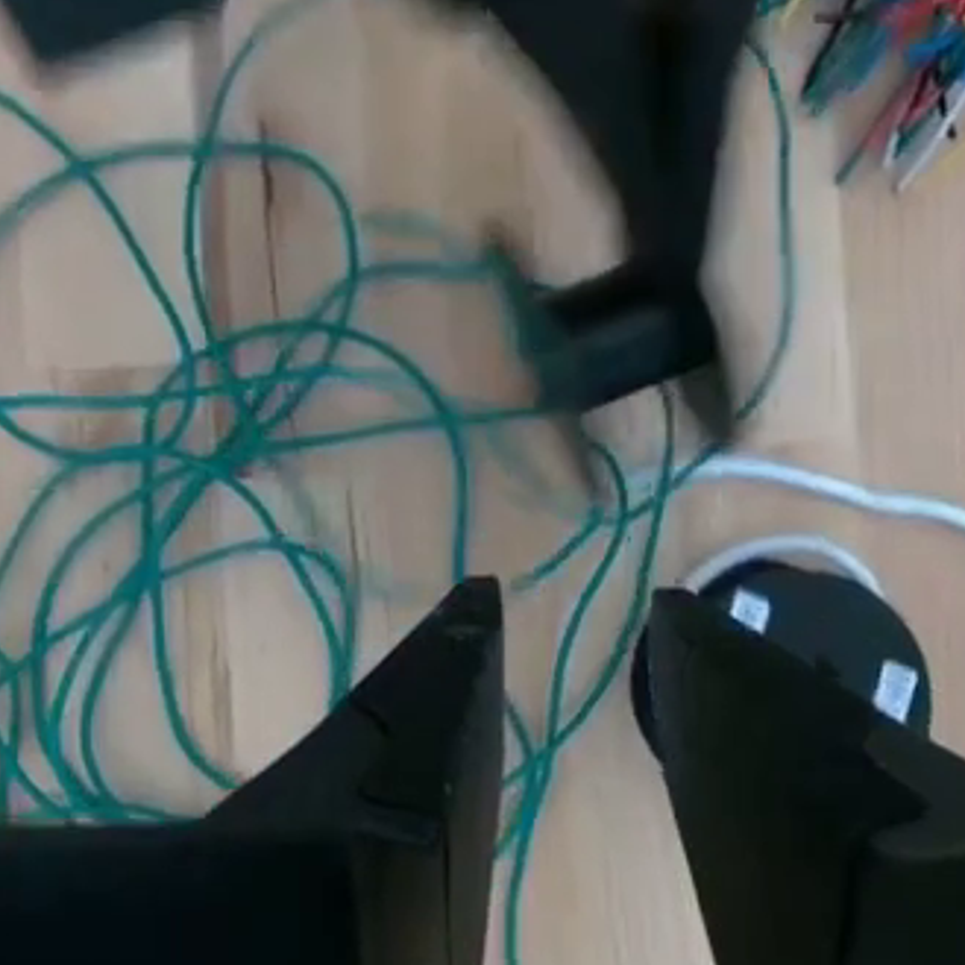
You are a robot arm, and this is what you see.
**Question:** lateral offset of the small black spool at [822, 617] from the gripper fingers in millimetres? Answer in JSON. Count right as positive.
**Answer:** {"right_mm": 69}

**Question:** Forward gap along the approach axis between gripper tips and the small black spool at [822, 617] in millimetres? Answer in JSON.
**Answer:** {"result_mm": 106}

